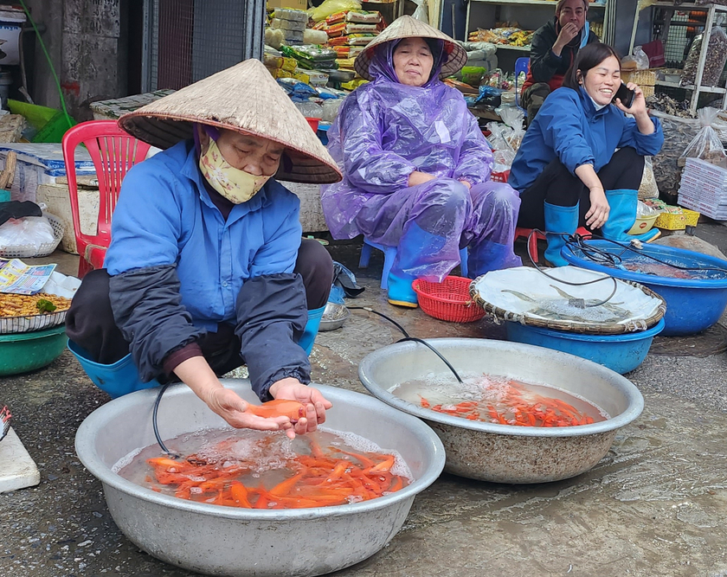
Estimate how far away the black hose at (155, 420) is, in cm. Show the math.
Edge pixels: (163, 385), (172, 458)
Actual span ≈ 18.2 cm
Span in the image = √((172 - 163)² + (458 - 385)²) = 74 px
Focal length ≈ 800 px
Depth = focal length · actual span / span in the image = 800 · 18.2 / 74 = 196.8 cm
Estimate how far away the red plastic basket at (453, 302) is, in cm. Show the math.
Edge pixels: (412, 282), (485, 314)
Actual span ≈ 36.4 cm
Span in the image = √((485 - 412)² + (314 - 282)²) = 80 px
Depth = focal length · actual span / span in the image = 800 · 36.4 / 80 = 364.0 cm
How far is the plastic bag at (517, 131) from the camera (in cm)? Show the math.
Edge pixels: (507, 106), (515, 151)
Actual span ≈ 34.3 cm
Span in the image = √((515 - 507)² + (151 - 106)²) = 46 px
Depth = focal length · actual span / span in the image = 800 · 34.3 / 46 = 596.5 cm
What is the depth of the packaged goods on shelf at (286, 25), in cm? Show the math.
Edge pixels: (271, 22), (305, 27)
Actual span ≈ 32.8 cm
Span in the image = √((305 - 271)² + (27 - 22)²) = 34 px
Depth = focal length · actual span / span in the image = 800 · 32.8 / 34 = 771.8 cm
